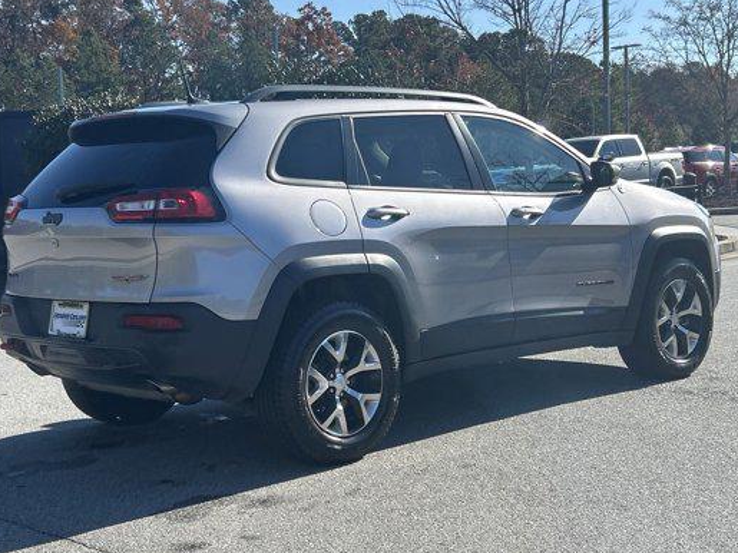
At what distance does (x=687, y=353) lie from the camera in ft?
23.8

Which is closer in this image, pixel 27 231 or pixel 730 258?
pixel 27 231

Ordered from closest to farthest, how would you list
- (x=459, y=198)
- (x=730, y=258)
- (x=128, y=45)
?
(x=459, y=198) < (x=730, y=258) < (x=128, y=45)

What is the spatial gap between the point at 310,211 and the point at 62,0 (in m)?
67.0

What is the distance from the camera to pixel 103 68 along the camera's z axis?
49192 millimetres

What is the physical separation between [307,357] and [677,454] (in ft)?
6.38

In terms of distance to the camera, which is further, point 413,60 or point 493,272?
point 413,60

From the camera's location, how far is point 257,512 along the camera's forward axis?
4672mm

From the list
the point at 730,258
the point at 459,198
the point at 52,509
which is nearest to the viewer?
the point at 52,509

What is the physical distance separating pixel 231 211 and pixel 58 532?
1.61 metres

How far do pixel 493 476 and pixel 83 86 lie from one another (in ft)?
159

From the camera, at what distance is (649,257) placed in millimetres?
6926

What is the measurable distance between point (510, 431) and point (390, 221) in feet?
4.61

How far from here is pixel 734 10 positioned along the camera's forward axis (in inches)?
1075

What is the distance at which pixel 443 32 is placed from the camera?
61.4 feet

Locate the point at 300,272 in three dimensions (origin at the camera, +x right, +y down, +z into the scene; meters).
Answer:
(-0.33, -0.02, 5.04)

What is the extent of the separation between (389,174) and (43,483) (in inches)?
94.7

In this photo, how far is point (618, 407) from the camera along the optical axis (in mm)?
6449

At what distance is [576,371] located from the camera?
7.64 meters

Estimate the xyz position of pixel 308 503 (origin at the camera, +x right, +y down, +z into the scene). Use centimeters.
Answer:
(-27, 102, 476)

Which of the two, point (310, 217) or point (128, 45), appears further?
point (128, 45)

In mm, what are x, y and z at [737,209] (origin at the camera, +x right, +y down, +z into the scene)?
(9056, -1640, 26271)

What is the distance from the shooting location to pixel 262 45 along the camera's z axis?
3935 centimetres
